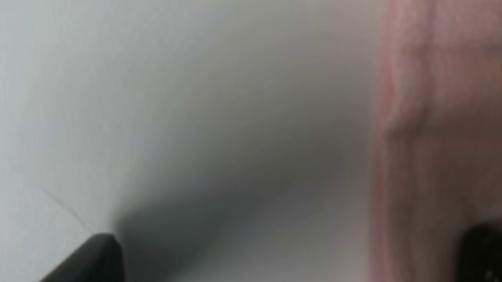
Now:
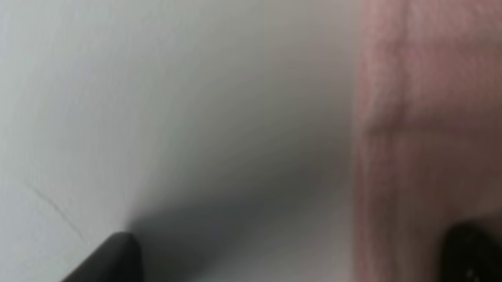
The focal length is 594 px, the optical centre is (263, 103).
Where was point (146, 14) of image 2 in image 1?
[175, 21]
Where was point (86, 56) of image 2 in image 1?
[116, 63]
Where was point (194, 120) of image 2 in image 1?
[222, 126]
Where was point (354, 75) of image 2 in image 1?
[382, 79]
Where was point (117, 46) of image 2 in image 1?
[147, 53]
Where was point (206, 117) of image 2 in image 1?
[235, 123]
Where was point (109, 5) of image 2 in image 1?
[139, 12]
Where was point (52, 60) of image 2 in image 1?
[83, 67]
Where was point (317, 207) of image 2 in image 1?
[345, 211]
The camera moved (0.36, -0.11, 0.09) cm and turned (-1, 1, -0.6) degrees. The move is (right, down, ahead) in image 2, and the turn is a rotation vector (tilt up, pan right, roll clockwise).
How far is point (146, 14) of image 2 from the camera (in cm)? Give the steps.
Match in image 1: (175, 21)
Lens distortion: small
With the camera's turn undone = (175, 21) rotated by (1, -1, 0.6) degrees = (165, 9)
Disparity in x = 165 − 146 = 19 px
Pixels from centre = 165 − 263 = -98 px
Depth = (focal length × move right − pixels from centre × move ahead) / disparity = (594 × 0.36 − (-98) × 0.09) / 19 = (213.84 − (-8.82)) / 19 = 222.66 / 19 = 11.7 cm
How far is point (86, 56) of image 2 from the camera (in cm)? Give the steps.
Match in image 1: (116, 63)
Lens distortion: small
With the camera's turn undone = (116, 63) rotated by (1, -1, 0.6) degrees = (105, 51)
Disparity in x = 105 − 86 = 19 px
Pixels from centre = 105 − 263 = -158 px
Depth = (focal length × move right − pixels from centre × move ahead) / disparity = (594 × 0.36 − (-158) × 0.09) / 19 = (213.84 − (-14.22)) / 19 = 228.06 / 19 = 12.0 cm
